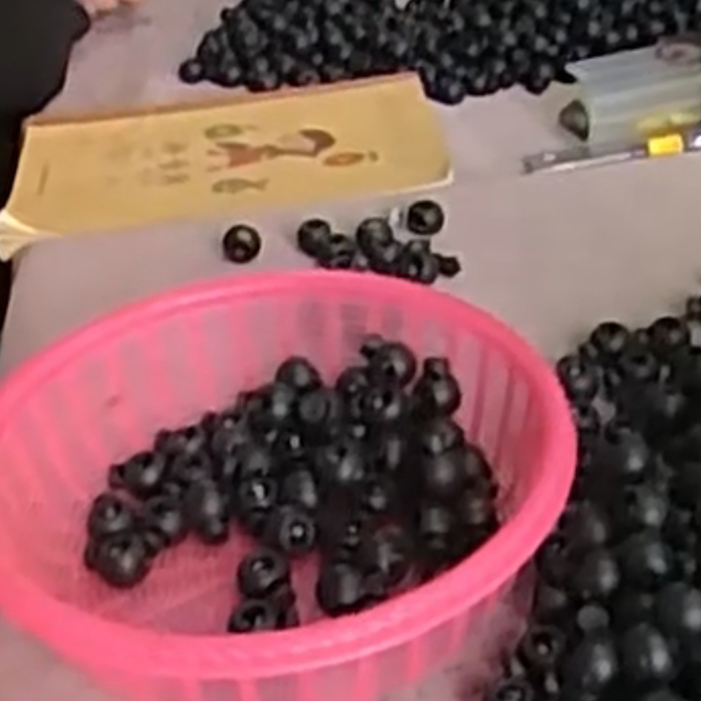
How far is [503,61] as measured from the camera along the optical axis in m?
0.76

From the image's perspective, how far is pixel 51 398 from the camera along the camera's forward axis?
0.43 m

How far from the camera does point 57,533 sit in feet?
1.41

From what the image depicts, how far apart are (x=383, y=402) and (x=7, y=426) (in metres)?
0.12

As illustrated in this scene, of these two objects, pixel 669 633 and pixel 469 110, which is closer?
pixel 669 633

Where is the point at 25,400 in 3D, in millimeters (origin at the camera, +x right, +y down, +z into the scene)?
(-99, 15, 422)

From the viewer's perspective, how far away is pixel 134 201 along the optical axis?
662mm

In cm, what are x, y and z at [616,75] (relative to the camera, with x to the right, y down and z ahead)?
(13.6, -14.1, 69.6)

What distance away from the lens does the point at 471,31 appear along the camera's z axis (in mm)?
775

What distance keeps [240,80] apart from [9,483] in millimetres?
427

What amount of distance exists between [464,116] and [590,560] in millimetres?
402

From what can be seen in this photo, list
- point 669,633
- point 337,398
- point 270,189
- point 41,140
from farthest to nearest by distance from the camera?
point 41,140 → point 270,189 → point 337,398 → point 669,633

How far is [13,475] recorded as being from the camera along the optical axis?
16.52 inches

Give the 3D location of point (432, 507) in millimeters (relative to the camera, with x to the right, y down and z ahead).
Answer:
(24, 46, 408)

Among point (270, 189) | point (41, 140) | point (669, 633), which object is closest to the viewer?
point (669, 633)

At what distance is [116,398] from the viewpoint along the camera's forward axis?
0.46 metres

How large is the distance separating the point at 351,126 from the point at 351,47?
104 millimetres

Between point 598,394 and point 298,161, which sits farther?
point 298,161

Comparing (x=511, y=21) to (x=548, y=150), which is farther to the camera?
(x=511, y=21)

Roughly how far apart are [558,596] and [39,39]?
0.59 meters

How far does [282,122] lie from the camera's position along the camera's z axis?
2.336ft

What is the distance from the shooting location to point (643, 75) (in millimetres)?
693

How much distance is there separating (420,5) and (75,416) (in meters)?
0.52
